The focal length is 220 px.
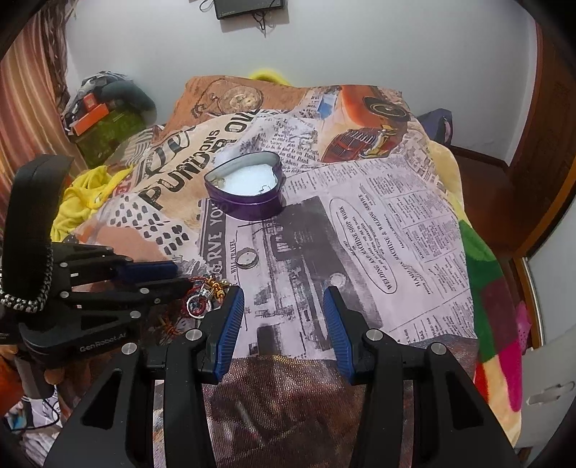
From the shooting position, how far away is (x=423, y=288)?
156 millimetres

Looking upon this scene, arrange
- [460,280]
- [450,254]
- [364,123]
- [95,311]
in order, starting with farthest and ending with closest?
[364,123]
[450,254]
[460,280]
[95,311]

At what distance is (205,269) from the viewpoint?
20.4 centimetres

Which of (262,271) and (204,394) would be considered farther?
(262,271)

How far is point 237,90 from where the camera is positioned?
547 millimetres

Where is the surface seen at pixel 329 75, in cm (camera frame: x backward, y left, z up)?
(-107.7, -29.8, 99.5)

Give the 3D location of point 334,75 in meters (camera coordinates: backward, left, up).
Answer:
(-1.068, -0.329, 0.996)

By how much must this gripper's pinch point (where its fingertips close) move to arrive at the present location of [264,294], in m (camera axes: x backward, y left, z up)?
(-0.049, 0.014, -0.010)

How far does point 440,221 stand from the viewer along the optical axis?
8.37 inches

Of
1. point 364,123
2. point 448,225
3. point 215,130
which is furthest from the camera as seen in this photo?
point 364,123

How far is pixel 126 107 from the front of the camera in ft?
3.76

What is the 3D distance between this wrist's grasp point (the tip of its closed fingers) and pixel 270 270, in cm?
6.6

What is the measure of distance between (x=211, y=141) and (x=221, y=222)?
19.8 centimetres

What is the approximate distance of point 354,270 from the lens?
7.03 inches

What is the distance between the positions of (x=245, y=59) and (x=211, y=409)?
155.4 centimetres

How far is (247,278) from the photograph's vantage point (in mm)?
192

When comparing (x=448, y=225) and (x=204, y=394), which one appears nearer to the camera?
(x=204, y=394)

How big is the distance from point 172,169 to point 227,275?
0.752 ft

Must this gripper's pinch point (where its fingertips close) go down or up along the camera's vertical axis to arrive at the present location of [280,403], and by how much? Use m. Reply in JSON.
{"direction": "down", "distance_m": 0.069}

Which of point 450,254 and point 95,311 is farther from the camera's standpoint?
point 450,254

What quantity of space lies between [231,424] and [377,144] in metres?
0.42

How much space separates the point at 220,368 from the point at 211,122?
17.15 inches

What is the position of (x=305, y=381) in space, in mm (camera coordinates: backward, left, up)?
(-123, -16, -94)

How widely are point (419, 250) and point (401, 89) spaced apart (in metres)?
1.42

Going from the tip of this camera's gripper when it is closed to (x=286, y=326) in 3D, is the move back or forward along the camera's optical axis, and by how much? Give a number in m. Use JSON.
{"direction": "forward", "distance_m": 0.027}

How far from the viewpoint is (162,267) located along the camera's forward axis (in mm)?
177

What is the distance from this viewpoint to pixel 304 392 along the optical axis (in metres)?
0.12
